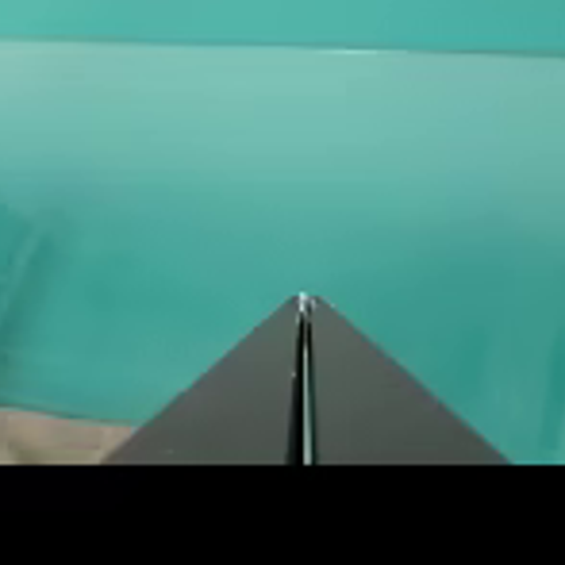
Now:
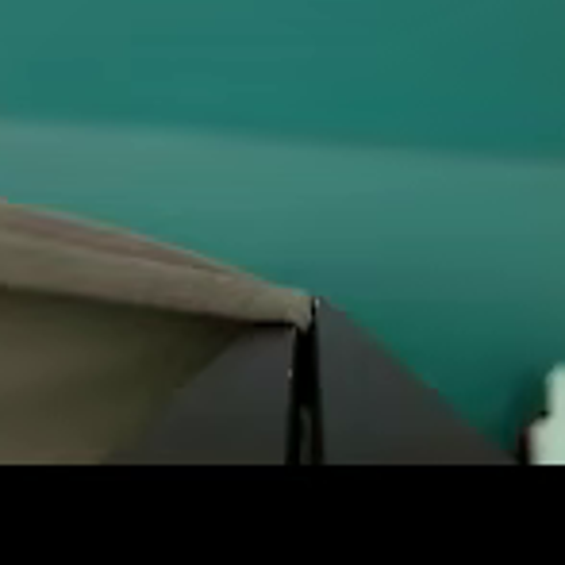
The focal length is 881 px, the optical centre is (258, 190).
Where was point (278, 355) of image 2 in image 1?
on the gripper
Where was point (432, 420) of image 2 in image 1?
on the gripper
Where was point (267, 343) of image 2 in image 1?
on the gripper
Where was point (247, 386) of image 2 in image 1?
on the gripper
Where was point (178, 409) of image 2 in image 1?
on the gripper
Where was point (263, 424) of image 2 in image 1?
on the gripper
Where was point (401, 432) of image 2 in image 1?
on the gripper
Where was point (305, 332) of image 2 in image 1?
on the gripper
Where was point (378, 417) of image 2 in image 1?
on the gripper
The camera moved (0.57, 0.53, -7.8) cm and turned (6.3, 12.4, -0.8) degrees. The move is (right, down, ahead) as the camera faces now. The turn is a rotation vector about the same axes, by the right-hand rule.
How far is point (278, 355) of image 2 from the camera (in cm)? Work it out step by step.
In image 1: it moves with the camera, so can't triangulate
Depth by eye ≈ 13.8 cm
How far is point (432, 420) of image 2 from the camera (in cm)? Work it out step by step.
In image 1: it moves with the camera, so can't triangulate
Depth by eye ≈ 11.4 cm
